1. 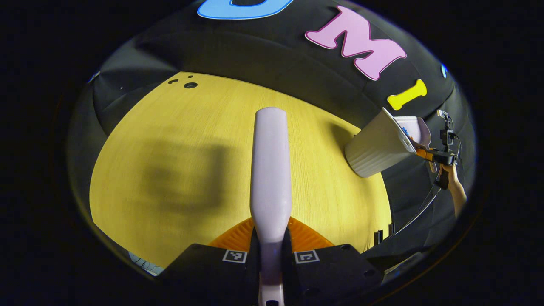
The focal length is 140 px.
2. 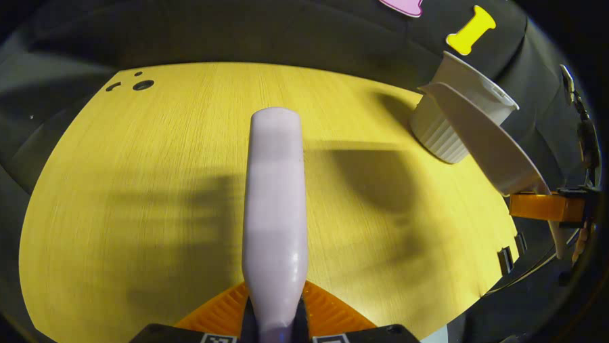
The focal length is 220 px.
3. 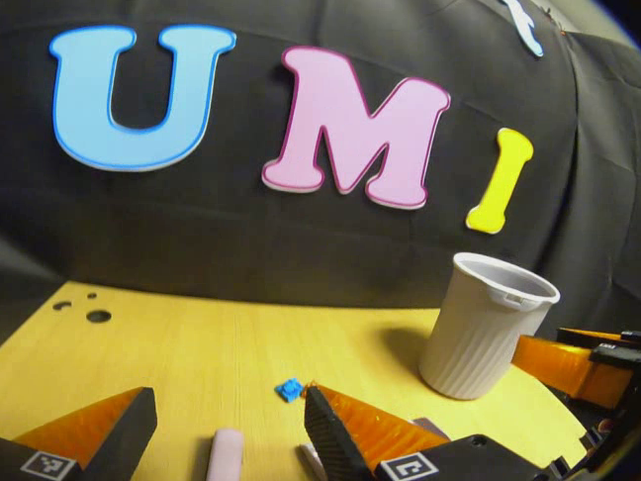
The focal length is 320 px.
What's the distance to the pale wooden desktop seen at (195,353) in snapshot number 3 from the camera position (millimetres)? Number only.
446
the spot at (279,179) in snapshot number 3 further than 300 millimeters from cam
yes
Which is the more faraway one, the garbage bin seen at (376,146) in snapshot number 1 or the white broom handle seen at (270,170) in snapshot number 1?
garbage bin
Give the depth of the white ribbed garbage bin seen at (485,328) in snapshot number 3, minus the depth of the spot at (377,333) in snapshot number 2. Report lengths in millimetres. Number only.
348
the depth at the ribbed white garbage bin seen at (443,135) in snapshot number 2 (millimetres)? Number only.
414
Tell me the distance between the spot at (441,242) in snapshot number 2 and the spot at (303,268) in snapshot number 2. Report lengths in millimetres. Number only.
326
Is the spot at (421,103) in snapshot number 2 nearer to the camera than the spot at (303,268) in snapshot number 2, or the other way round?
spot at (303,268) in snapshot number 2
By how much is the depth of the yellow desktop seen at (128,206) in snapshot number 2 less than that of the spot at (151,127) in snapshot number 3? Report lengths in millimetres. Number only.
203
